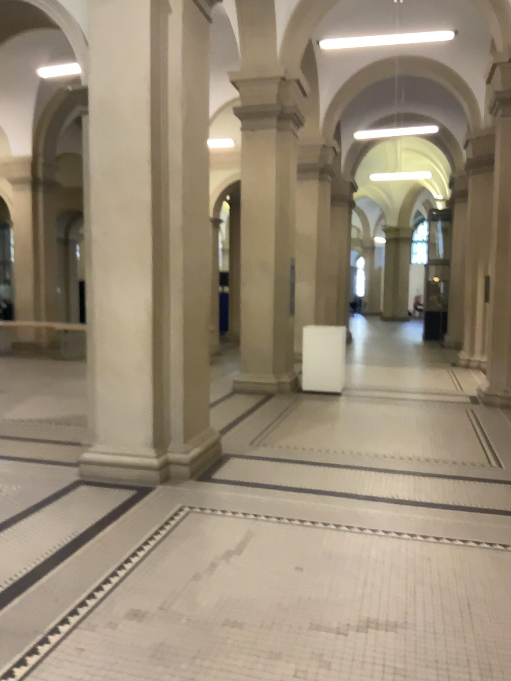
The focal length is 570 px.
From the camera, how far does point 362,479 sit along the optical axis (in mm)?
4742

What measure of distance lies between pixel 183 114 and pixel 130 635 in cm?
372

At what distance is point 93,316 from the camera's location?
475 centimetres

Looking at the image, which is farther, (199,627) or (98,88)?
(98,88)

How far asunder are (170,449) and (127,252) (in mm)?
1647

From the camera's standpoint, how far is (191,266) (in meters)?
4.69

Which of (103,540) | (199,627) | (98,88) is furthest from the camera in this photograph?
(98,88)

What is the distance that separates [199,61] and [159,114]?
58cm

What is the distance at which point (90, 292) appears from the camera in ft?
15.5

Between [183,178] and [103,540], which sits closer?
[103,540]

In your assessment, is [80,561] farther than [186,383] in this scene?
No

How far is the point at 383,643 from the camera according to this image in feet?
8.44

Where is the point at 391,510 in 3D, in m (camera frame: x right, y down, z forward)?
(0.98, 1.27, 4.11)

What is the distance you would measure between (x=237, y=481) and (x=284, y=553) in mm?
1301

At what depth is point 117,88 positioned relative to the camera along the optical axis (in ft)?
14.8

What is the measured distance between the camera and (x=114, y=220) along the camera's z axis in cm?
459

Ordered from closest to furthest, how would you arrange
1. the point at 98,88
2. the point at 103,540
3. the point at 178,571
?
the point at 178,571 < the point at 103,540 < the point at 98,88

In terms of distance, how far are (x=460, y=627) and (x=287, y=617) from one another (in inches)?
31.9

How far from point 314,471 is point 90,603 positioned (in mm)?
2463

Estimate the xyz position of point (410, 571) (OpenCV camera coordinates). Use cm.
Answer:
(87, 134, 321)

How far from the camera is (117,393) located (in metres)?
4.73

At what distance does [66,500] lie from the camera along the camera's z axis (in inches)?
167

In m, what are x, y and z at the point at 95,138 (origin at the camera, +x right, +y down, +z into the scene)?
(-1.26, -1.55, 4.56)
